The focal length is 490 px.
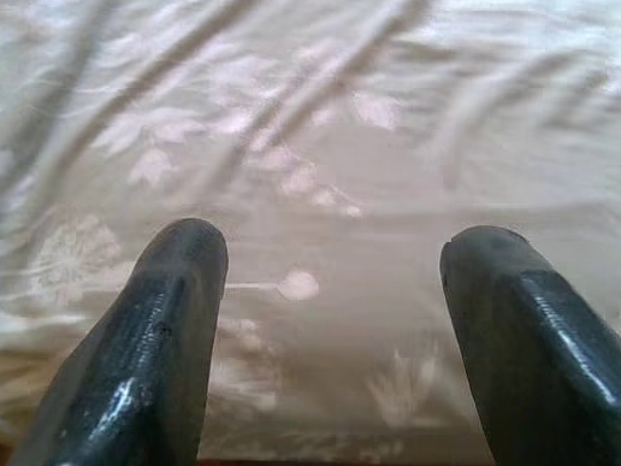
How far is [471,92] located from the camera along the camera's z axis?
39.2 centimetres

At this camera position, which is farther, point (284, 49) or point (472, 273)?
point (284, 49)

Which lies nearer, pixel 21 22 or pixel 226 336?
pixel 226 336

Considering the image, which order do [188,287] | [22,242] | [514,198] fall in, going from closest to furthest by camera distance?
1. [188,287]
2. [22,242]
3. [514,198]

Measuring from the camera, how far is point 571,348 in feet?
0.20

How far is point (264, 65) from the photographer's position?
14.96 inches

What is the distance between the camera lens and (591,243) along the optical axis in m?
0.35

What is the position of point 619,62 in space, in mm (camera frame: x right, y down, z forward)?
(266, -147, 419)

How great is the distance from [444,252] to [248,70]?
1.021 feet

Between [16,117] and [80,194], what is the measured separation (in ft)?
0.25

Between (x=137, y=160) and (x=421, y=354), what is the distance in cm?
23.5

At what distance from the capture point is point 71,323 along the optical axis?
30.1 centimetres

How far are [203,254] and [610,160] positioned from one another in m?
0.39

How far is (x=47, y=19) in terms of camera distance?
1.205 ft

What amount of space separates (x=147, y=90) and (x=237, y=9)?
108 millimetres

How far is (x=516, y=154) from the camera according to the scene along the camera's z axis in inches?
14.78

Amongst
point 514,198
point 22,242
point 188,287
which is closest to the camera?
point 188,287

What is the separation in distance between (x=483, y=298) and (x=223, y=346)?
0.25 metres

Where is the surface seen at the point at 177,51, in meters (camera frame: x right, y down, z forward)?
(-0.105, -0.143, 0.374)

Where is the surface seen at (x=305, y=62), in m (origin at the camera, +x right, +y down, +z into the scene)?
(-0.005, -0.137, 0.385)

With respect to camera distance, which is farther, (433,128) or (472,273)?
(433,128)

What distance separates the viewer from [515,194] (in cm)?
36.3

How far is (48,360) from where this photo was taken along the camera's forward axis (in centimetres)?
30.0
